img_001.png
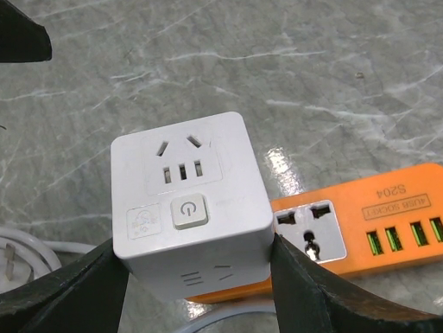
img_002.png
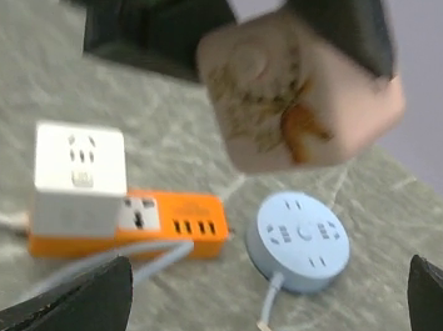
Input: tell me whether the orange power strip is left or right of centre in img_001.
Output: right
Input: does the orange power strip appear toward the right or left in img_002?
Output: left
